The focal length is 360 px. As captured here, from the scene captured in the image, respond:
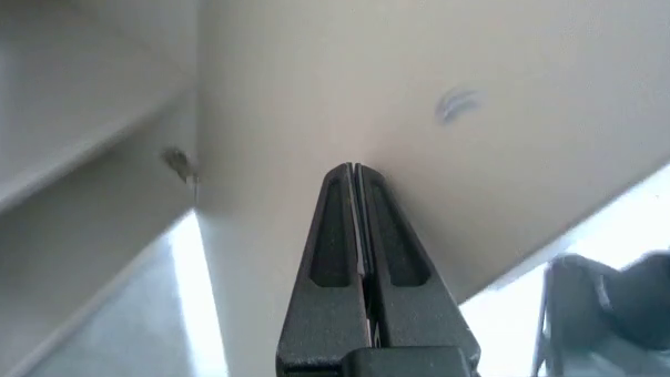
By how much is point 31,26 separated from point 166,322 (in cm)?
50.9

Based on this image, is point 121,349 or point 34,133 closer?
point 34,133

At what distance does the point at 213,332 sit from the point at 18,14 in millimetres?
573

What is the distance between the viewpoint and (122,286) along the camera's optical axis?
0.649 metres

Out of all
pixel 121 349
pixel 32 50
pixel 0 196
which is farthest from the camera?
pixel 121 349

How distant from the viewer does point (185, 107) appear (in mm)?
521

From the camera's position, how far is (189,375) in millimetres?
625

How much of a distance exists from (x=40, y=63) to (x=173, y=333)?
1.590 feet

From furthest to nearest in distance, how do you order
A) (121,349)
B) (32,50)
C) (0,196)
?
(121,349) > (32,50) > (0,196)

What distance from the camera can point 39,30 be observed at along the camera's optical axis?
0.439 m

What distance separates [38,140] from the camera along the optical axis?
36.1 centimetres

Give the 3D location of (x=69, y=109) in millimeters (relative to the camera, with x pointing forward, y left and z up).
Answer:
(395, 298, 89)

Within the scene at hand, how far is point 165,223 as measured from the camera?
651mm

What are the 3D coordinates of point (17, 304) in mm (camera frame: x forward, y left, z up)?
(494, 453, -165)

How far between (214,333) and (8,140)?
0.478 metres

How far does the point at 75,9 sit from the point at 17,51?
0.356ft

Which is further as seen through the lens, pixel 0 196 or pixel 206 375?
pixel 206 375

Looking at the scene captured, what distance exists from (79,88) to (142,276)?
15.73 inches

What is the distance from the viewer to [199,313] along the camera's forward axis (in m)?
0.693

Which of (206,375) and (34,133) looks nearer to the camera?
(34,133)

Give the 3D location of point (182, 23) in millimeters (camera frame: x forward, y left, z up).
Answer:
(437, 187, 201)

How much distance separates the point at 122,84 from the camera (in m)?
0.445

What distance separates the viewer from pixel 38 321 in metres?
0.496
